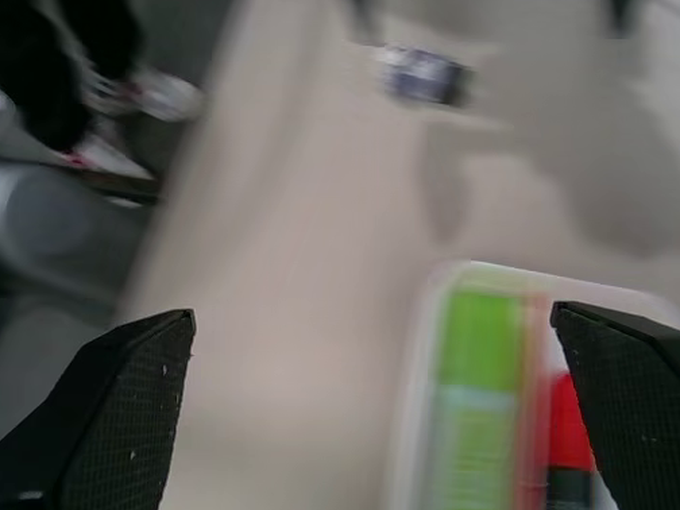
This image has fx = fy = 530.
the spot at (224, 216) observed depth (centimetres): 23.0
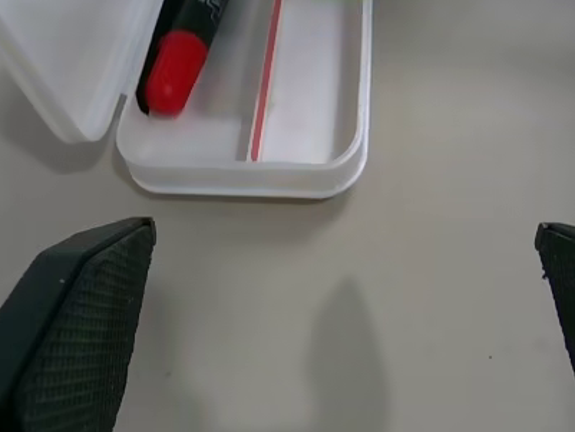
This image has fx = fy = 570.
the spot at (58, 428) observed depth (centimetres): 6.6
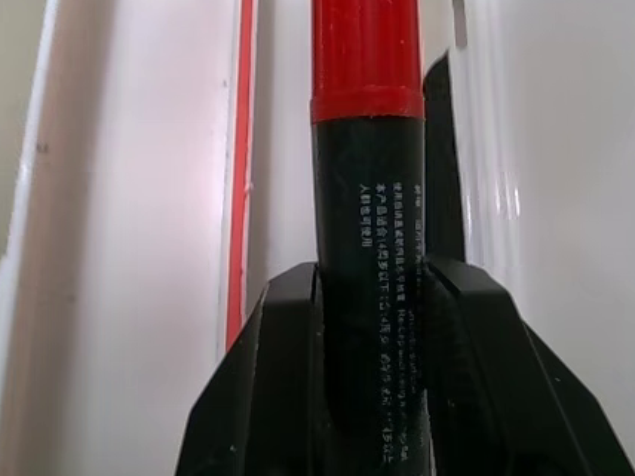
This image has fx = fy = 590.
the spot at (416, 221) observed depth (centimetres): 8.9
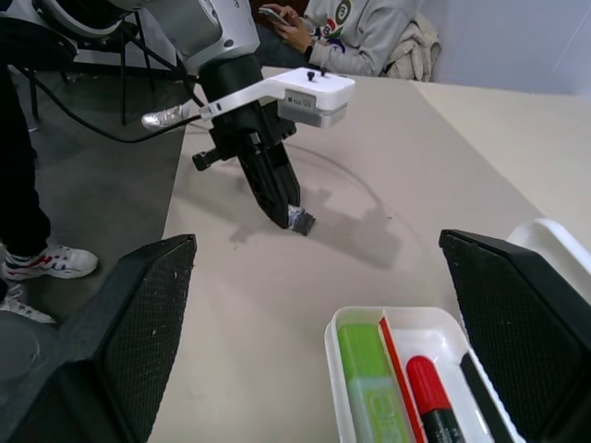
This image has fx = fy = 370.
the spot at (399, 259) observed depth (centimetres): 30.5
